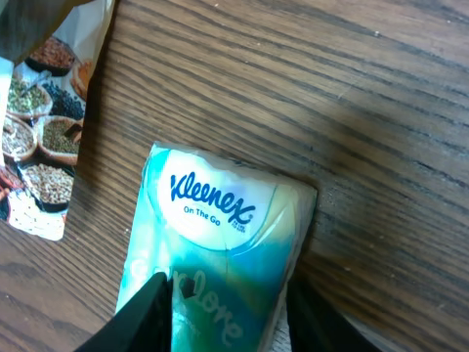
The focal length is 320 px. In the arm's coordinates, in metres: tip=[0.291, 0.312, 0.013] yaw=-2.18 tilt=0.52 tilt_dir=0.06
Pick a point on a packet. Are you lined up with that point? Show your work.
Packet: at (5, 127)
Where the gripper would land: (237, 291)
Error right in the image ≈ -0.087 m
Error up in the image ≈ 0.051 m
Image right, in the arm's axes = (cos(yaw), sin(yaw)) = (cos(-2.18), sin(-2.18)) = (-0.572, -0.820)
Image up, in the arm's axes = (-sin(yaw), cos(yaw)) = (0.820, -0.572)
Move = error right × image right + error up × image up = -0.087 × (-0.572, -0.820) + 0.051 × (0.820, -0.572) = (0.092, 0.042) m
Target = tip + move = (0.291, 0.312) + (0.092, 0.042) = (0.383, 0.354) m
Length of the move = √(0.092² + 0.042²) = 0.101 m
Lined up (within 0.02 m)? 0.101 ≥ 0.02, so no
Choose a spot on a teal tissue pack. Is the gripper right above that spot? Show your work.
Teal tissue pack: at (225, 213)
Where the gripper would land: (237, 291)
Error right in the image ≈ -0.002 m
Error up in the image ≈ 0.024 m
Image right, in the arm's axes = (cos(yaw), sin(yaw)) = (cos(-2.18), sin(-2.18)) = (-0.572, -0.820)
Image up, in the arm's axes = (-sin(yaw), cos(yaw)) = (0.820, -0.572)
Move = error right × image right + error up × image up = -0.002 × (-0.572, -0.820) + 0.024 × (0.820, -0.572) = (0.021, -0.012) m
Target = tip + move = (0.291, 0.312) + (0.021, -0.012) = (0.312, 0.300) m
Length of the move = √(0.021² + (-0.012)²) = 0.024 m
Lined up (within 0.02 m)? 0.024 ≥ 0.02, so no
